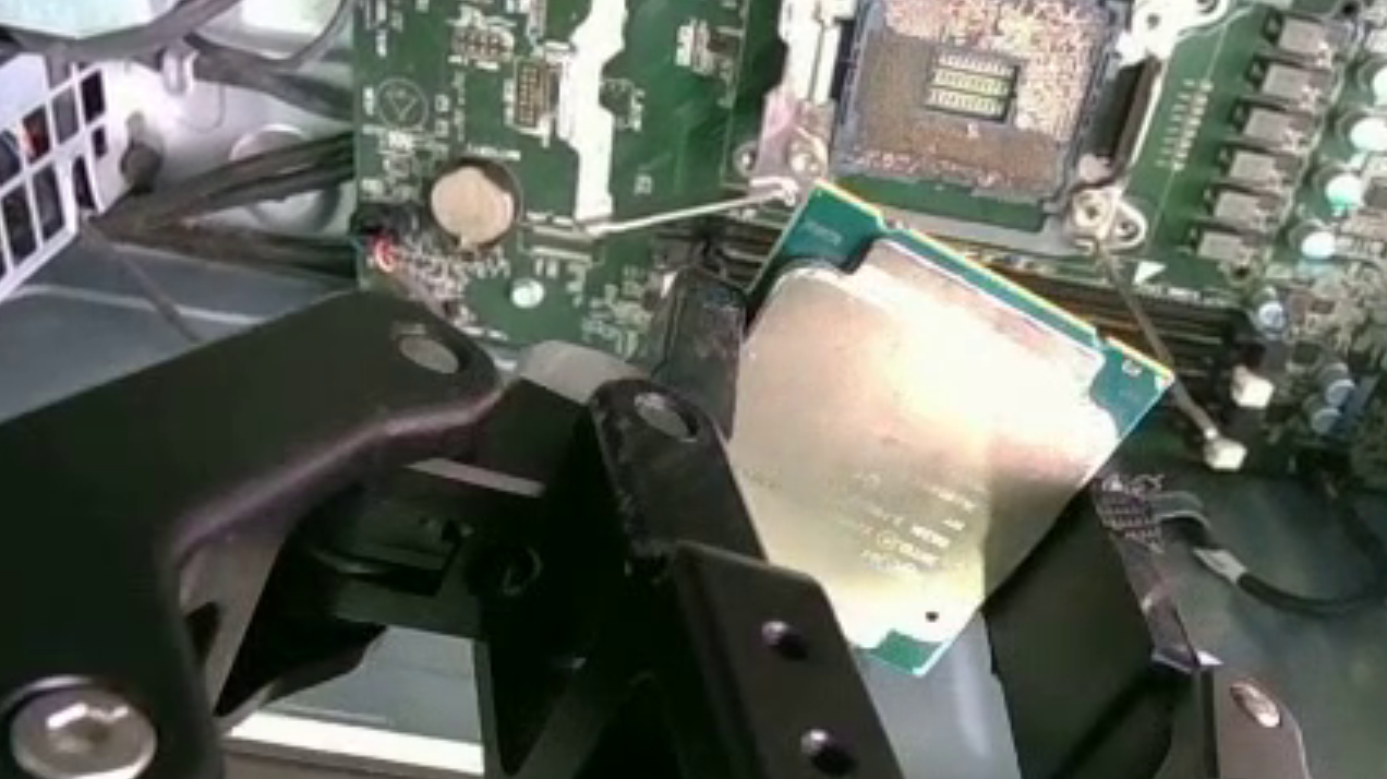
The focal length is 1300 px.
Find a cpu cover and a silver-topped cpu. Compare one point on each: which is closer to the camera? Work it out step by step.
Cpu cover: at (685, 60), depth ≈ 30.1 cm
Silver-topped cpu: at (924, 463), depth ≈ 14.4 cm
Comparison: 14.4 < 30.1
Closer to the camera: silver-topped cpu
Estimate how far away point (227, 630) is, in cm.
8.8
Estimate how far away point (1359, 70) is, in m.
0.296
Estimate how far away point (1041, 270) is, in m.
0.328
